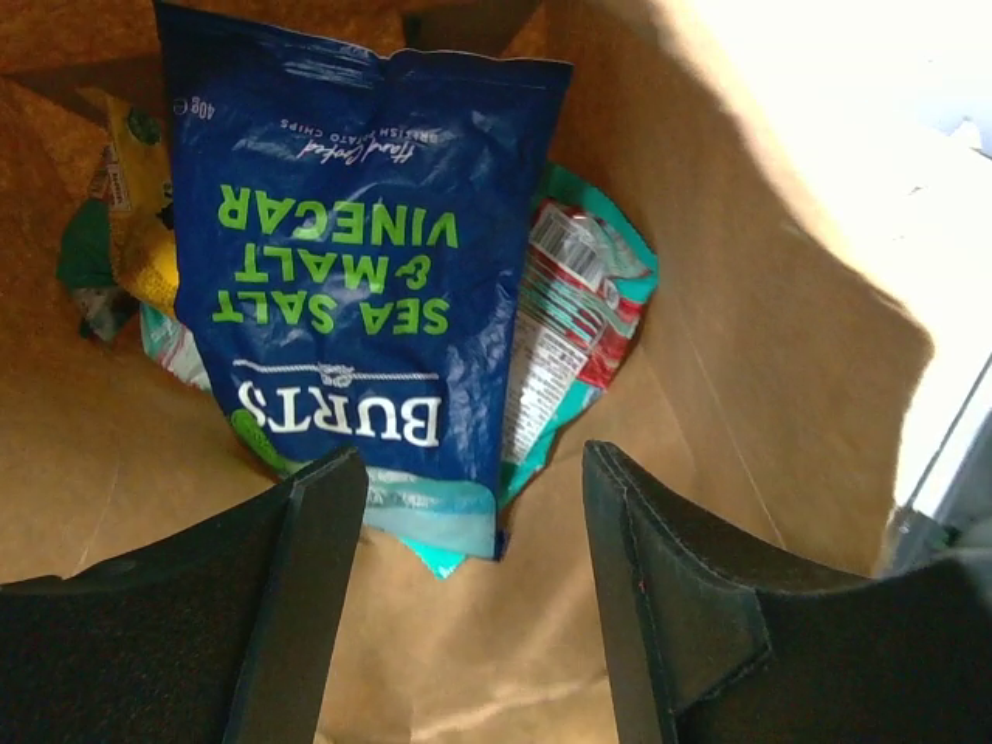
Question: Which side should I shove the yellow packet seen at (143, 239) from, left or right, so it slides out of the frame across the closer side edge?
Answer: right

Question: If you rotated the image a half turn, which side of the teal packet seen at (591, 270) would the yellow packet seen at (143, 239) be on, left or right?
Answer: right

